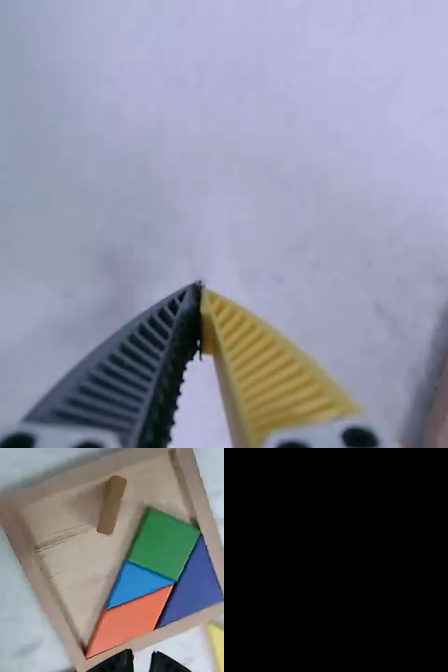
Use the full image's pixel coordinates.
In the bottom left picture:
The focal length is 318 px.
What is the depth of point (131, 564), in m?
0.199
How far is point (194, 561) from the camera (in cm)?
20.6
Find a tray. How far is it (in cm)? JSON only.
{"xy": [70, 567], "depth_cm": 20.0}
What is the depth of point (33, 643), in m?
0.214
